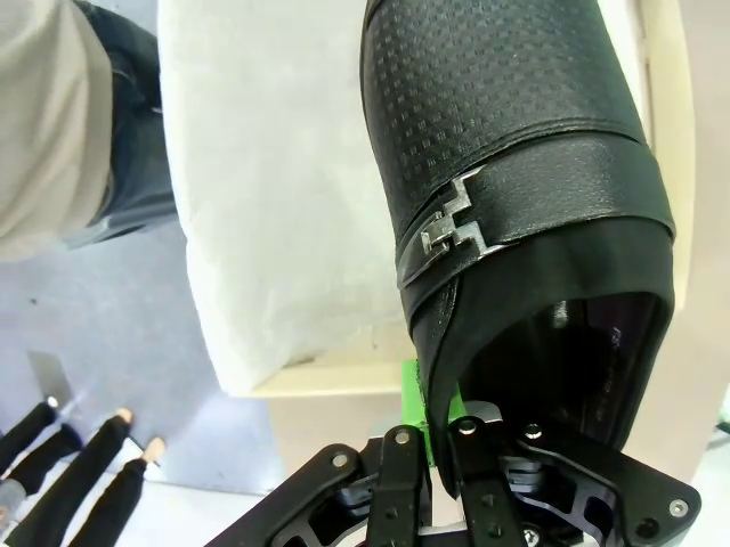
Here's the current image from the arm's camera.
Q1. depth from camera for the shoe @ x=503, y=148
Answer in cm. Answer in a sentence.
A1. The shoe @ x=503, y=148 appears at a camera distance of 9.4cm.

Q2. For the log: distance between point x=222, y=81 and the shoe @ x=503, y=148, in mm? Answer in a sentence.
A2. Going straight from point x=222, y=81 to the shoe @ x=503, y=148 covers 237mm.

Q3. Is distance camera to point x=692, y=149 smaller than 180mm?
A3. No.

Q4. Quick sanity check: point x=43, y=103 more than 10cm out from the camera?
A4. Yes.

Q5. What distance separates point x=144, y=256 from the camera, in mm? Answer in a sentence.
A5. From the lens, point x=144, y=256 is about 1383mm away.

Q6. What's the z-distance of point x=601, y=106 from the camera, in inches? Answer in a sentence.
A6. Seen from the camera, point x=601, y=106 lies at a depth of 3.5in.

